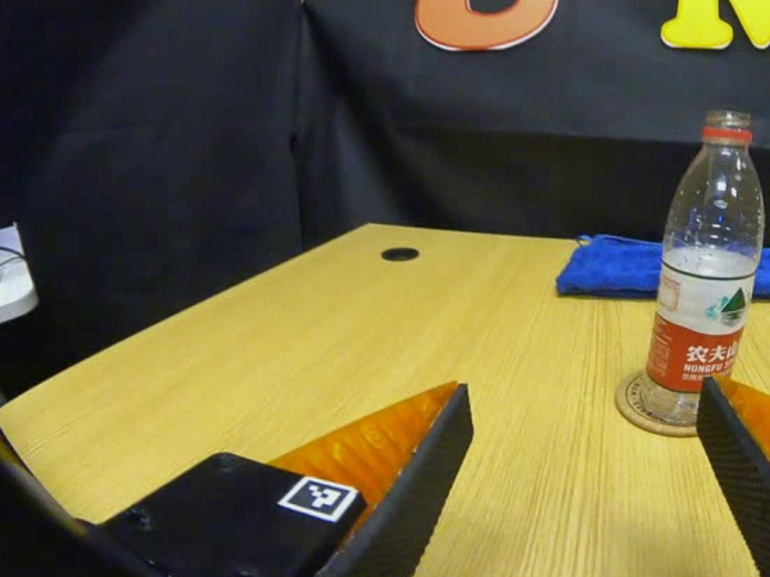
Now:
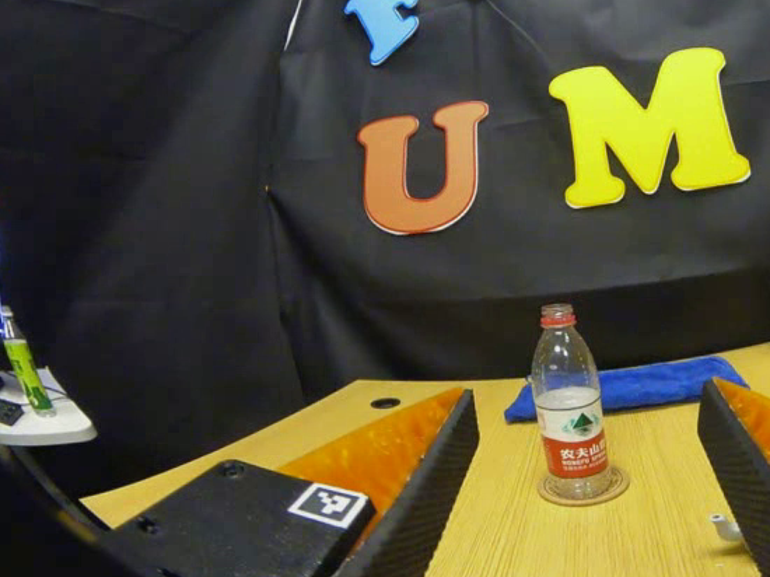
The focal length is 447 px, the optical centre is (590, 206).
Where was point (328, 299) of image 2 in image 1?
[349, 128]
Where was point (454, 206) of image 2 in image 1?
[523, 25]
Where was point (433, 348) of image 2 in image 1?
[468, 186]
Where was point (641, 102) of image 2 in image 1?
out of view
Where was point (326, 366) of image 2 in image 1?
[334, 202]
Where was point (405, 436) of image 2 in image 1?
on the gripper
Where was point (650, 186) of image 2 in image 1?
[762, 40]
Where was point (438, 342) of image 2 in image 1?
[476, 180]
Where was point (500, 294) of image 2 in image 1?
[561, 131]
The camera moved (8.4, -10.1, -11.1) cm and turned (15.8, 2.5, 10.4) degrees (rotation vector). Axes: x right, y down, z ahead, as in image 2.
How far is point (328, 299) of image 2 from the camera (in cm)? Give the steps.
Match in image 1: (349, 128)
Lens distortion: too large to triangulate
Depth ≈ 80.6 cm
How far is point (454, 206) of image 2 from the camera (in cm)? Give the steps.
Match in image 1: (523, 25)
Lens distortion: too large to triangulate
Depth ≈ 79.2 cm
